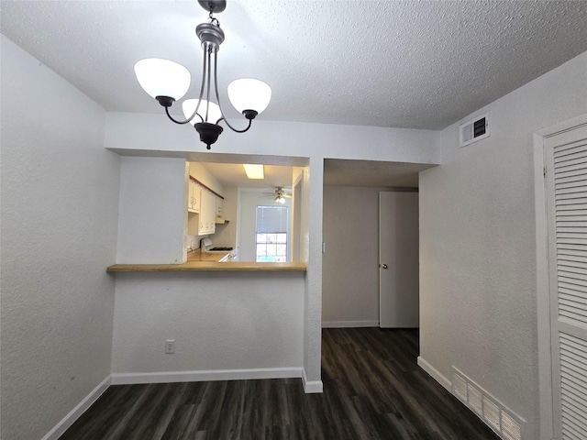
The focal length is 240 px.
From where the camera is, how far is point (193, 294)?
2240 mm

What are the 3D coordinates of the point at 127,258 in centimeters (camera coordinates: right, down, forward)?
(-152, 35, 220)

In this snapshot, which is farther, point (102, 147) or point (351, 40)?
point (102, 147)

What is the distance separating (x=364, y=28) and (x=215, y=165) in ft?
9.58

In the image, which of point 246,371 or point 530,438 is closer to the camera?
point 530,438

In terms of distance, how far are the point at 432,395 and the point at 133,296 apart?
2.77 meters

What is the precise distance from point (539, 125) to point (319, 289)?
187 cm

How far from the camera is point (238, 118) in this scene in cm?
212

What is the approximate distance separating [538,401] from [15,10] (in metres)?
3.38

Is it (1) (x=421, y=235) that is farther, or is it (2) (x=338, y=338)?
(2) (x=338, y=338)

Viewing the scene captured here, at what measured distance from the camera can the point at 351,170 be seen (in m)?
2.70

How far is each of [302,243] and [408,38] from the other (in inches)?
70.9

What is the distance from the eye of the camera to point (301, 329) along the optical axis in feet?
7.66

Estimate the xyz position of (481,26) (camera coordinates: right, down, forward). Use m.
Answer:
(0.86, -0.89, 1.10)

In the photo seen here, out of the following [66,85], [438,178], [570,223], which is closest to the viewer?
[570,223]

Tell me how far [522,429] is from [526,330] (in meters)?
0.62

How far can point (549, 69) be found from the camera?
138 centimetres

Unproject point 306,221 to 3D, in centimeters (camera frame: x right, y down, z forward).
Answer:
(13, 1, 229)

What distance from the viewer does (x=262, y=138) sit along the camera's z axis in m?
2.13

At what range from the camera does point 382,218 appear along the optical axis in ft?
11.9

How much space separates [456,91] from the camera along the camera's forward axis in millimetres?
1636

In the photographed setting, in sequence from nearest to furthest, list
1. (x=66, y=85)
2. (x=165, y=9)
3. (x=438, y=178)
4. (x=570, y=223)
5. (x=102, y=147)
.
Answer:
(x=165, y=9), (x=570, y=223), (x=66, y=85), (x=102, y=147), (x=438, y=178)

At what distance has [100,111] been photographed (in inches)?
76.0
